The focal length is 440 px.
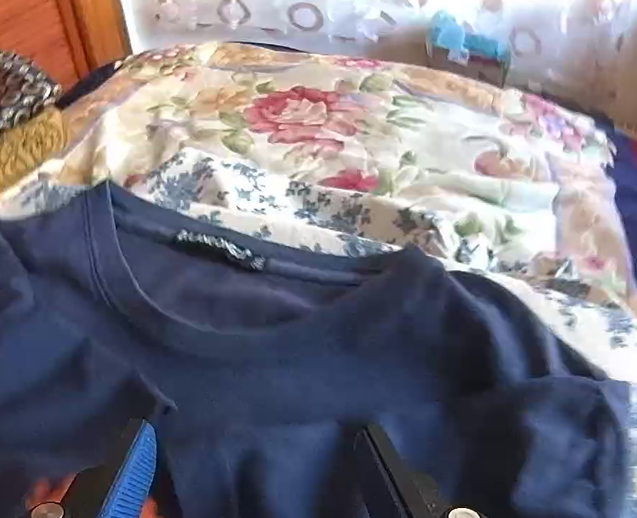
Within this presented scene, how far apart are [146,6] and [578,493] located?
7.556 feet

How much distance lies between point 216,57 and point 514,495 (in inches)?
49.67

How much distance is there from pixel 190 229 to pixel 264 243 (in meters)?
0.047

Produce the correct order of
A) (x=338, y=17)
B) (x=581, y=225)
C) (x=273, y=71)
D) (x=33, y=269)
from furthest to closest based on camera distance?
(x=338, y=17) > (x=273, y=71) > (x=581, y=225) > (x=33, y=269)

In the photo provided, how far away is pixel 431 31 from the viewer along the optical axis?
1.576 meters

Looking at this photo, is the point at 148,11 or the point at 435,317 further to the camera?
the point at 148,11

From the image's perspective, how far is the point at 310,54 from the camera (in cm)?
118.4

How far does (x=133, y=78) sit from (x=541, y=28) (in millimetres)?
1521

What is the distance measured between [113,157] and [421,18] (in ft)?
4.601

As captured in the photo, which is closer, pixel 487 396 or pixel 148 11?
pixel 487 396

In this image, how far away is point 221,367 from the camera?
190 millimetres

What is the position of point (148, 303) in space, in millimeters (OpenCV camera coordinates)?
(-86, 21, 211)

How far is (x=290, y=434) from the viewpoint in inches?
6.74

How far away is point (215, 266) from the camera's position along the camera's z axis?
0.237 meters

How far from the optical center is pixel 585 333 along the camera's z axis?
8.36 inches

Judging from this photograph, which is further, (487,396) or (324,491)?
(487,396)

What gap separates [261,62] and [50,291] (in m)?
1.075

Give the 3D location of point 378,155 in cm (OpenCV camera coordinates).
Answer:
(11.7, -19.9, 82.7)

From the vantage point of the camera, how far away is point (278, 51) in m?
1.196

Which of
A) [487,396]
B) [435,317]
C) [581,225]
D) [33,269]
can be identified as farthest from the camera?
[581,225]

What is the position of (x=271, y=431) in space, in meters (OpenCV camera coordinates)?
(-0.018, 0.071, 0.172)

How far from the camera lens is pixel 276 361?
194mm

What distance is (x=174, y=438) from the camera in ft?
0.544
